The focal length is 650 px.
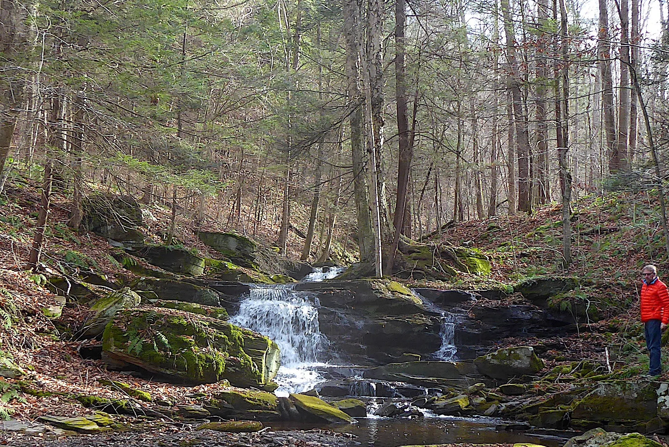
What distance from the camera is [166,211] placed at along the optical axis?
76.7 feet

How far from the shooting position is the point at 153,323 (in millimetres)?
12176

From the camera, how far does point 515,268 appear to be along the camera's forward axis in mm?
20965

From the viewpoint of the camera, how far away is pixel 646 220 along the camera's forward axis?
1777 centimetres

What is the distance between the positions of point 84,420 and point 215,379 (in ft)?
11.2

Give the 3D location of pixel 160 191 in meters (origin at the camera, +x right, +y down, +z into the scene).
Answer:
(-6.10, -1.03, 23.03)

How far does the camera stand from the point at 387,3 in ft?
59.8

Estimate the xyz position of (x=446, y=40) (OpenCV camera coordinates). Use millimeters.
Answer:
(3200, -5120, 19585)

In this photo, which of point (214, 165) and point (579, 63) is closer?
point (579, 63)

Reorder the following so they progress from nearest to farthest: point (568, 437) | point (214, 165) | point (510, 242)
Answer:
point (568, 437) < point (214, 165) < point (510, 242)

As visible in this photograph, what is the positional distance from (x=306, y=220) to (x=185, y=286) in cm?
1812

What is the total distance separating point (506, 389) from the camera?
41.4ft

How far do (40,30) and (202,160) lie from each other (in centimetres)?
620

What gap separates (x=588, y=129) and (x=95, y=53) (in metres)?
30.2

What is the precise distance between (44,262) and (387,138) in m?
11.0

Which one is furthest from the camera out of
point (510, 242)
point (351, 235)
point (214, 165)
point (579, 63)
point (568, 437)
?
point (351, 235)

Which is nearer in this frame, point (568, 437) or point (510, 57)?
point (568, 437)

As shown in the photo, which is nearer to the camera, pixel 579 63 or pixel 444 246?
pixel 579 63

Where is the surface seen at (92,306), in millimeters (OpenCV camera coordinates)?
(-5162, 1801, 13679)

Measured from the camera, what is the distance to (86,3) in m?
13.1

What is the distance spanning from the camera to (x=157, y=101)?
678 inches

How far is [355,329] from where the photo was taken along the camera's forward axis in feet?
52.1

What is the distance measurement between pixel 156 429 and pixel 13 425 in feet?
6.20
